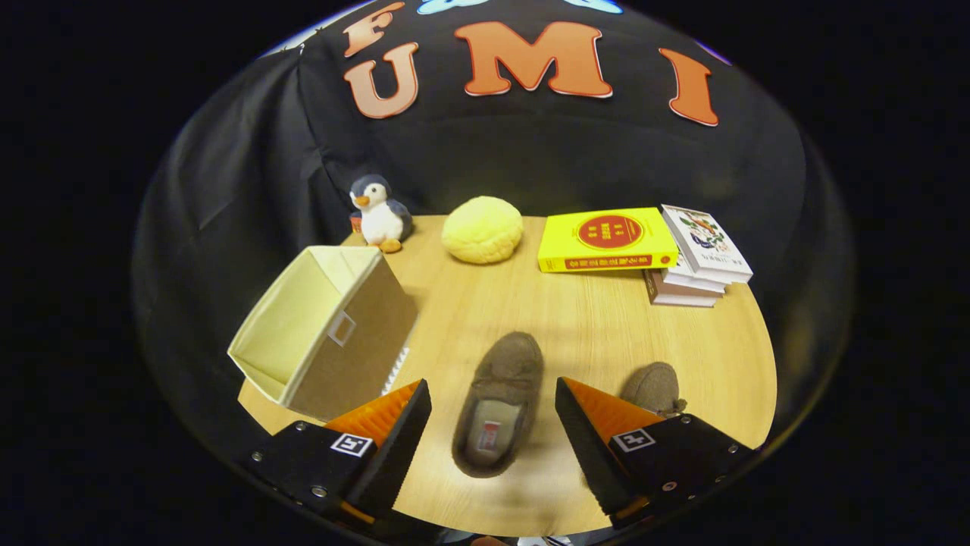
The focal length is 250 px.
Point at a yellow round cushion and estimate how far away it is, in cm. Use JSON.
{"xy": [482, 229], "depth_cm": 45.0}
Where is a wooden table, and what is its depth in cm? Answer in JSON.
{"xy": [576, 319], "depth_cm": 39.3}
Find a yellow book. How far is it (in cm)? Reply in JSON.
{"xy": [606, 239], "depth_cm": 43.5}
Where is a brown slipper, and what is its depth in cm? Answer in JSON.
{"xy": [501, 406], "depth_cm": 22.8}
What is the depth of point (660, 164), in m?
0.446
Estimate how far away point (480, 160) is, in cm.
61.1
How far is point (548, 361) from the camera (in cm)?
34.8
